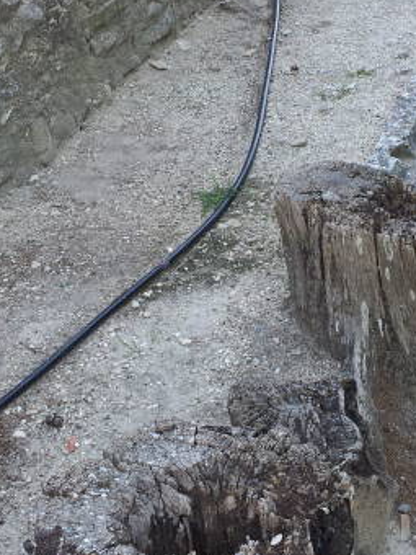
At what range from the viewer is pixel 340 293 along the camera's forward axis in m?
3.25

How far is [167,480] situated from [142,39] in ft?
11.4

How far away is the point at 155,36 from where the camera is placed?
520 cm

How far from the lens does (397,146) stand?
4.17 m

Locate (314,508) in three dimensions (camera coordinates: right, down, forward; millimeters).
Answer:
(225, 488, 2072)

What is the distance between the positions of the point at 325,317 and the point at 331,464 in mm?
1108

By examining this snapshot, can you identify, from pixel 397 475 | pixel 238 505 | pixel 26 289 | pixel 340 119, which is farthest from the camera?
pixel 340 119

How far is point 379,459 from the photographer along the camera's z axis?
2911 millimetres

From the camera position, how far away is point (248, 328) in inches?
140

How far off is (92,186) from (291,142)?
995mm

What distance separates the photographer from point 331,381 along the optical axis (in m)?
2.71

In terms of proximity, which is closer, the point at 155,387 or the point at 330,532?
the point at 330,532

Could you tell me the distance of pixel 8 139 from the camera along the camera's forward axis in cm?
413

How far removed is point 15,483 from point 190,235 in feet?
4.57

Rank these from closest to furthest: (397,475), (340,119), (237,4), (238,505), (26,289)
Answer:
(238,505) < (397,475) < (26,289) < (340,119) < (237,4)

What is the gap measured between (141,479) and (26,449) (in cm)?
110

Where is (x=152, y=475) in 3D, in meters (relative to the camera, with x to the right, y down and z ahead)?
(-0.12, 0.43, 2.10)

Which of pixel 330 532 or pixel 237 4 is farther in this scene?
pixel 237 4

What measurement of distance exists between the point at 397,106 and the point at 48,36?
165 centimetres

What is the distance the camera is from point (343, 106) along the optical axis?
485cm

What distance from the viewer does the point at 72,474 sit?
2.97 metres

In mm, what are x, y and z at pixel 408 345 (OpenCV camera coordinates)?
(699, 235, 3376)
